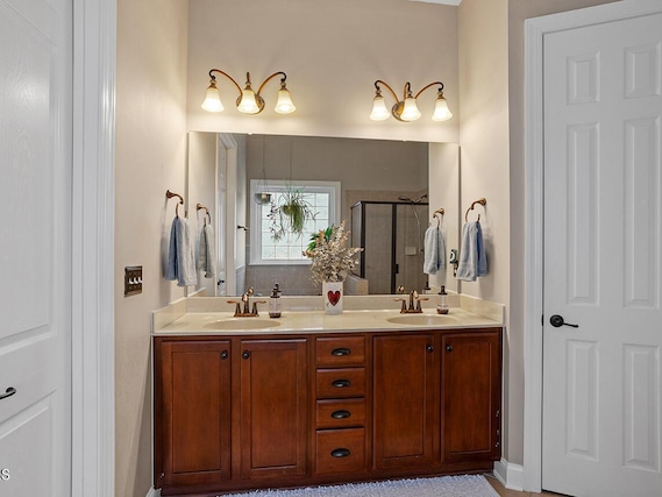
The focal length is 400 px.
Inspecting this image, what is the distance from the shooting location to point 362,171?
9.46ft

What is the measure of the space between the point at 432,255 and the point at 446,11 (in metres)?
1.77

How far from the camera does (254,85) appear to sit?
8.95ft

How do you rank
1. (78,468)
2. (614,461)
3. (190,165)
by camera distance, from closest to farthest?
(78,468)
(614,461)
(190,165)

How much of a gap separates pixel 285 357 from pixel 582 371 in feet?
5.16

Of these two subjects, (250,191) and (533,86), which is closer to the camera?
(533,86)

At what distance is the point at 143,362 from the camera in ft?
6.53

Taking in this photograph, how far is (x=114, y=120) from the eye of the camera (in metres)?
1.63

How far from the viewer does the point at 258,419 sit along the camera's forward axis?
2.13 metres

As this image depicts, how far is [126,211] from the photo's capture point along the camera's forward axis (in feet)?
5.78

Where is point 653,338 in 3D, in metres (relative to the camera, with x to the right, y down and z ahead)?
(1.59, 0.44, 1.90)

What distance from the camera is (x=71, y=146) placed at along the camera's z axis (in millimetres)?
1523

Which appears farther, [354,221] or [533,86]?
[354,221]

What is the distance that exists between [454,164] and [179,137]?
6.20 feet

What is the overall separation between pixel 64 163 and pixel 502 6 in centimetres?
238

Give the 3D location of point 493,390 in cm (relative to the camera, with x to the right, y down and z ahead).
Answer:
(95, 83, 228)

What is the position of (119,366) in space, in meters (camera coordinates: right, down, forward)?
(-0.90, 0.50, 1.72)

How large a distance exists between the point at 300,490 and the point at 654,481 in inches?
70.4

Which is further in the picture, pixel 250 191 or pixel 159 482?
pixel 250 191

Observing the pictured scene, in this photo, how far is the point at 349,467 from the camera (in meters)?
2.19

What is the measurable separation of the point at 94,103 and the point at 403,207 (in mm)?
1989

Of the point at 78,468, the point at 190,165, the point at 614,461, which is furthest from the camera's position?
the point at 190,165

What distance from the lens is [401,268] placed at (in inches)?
114
